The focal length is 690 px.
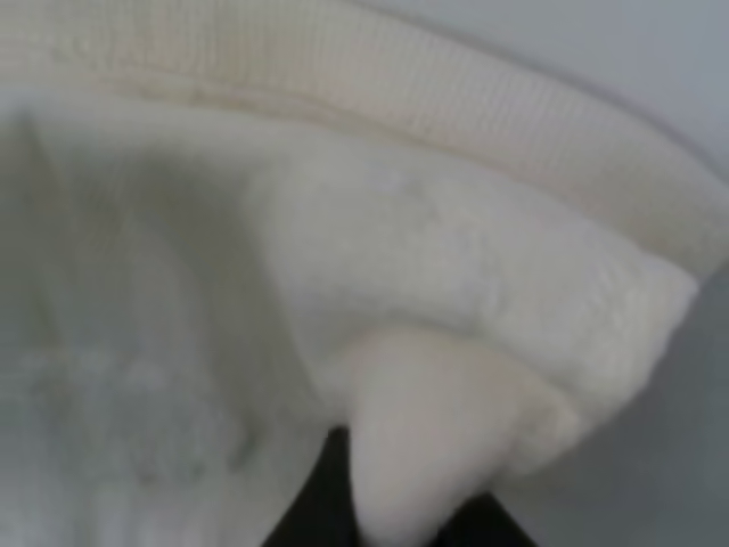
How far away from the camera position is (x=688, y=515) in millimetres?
133

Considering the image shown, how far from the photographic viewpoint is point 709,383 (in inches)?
4.78

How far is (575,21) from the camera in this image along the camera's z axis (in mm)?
103

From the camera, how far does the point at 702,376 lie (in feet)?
0.397

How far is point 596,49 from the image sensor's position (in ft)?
0.340

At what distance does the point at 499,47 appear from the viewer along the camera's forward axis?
107 millimetres

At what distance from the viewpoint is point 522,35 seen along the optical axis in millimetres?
106

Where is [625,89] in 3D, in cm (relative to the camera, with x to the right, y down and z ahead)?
(3.9, -2.8, 10.6)

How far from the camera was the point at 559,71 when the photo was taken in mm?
107

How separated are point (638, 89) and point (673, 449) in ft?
0.216

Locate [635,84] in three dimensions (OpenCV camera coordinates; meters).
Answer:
(0.040, -0.029, 0.105)

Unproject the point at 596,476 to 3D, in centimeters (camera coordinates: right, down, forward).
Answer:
(4.3, 3.8, 13.2)

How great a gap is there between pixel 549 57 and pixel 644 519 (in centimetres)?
8.9

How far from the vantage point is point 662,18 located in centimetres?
10.0
